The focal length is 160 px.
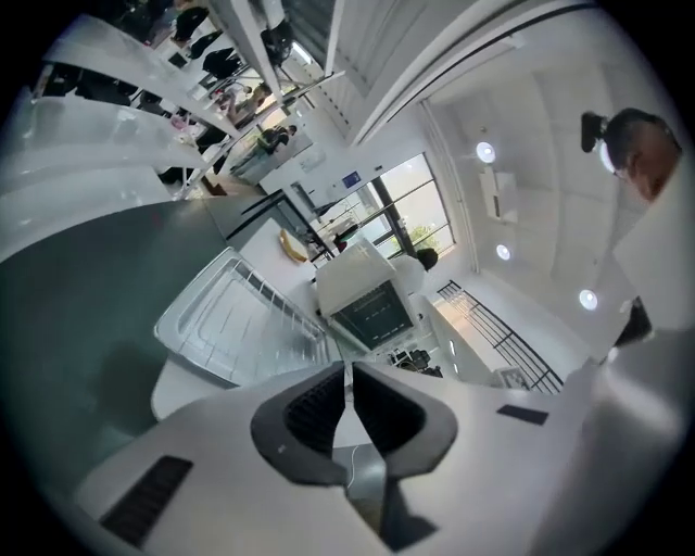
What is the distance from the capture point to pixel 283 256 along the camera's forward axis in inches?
21.37

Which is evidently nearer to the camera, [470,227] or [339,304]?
[339,304]

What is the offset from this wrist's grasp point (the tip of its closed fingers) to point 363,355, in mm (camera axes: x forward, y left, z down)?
(556, -69, 263)

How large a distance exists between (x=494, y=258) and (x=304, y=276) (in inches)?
281.76

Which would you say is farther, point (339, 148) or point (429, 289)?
point (429, 289)

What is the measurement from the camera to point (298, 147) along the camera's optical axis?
315.4cm

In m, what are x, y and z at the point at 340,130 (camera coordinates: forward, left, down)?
(3.316, 0.126, -3.875)

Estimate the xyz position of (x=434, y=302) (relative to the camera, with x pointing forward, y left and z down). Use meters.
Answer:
(5.495, -3.246, 0.748)

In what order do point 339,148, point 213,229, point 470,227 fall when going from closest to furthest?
point 213,229
point 339,148
point 470,227

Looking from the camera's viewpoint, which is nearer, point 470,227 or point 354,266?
point 354,266

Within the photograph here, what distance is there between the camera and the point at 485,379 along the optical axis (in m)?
3.465

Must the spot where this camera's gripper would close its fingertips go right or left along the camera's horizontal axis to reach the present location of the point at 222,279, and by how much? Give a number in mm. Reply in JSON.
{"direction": "left", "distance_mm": 221}

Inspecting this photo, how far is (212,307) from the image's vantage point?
0.663ft

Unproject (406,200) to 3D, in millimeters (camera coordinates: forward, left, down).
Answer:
(4610, -1902, -2536)

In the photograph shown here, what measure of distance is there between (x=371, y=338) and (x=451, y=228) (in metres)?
6.083

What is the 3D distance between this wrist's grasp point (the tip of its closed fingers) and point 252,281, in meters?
0.294

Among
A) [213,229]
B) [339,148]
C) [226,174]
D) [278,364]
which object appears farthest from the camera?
[339,148]

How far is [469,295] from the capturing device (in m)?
4.914

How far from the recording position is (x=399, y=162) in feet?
12.948

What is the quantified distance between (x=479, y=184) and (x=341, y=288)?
19.798ft

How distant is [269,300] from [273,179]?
4354mm

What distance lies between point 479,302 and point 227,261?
6379 mm

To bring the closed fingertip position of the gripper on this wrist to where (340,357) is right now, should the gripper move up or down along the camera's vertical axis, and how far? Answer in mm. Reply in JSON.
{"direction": "down", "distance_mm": 179}

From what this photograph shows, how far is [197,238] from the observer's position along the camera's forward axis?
107.3 cm

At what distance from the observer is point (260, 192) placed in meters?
3.343

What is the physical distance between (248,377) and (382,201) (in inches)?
204.32

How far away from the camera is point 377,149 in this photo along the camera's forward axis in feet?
12.109
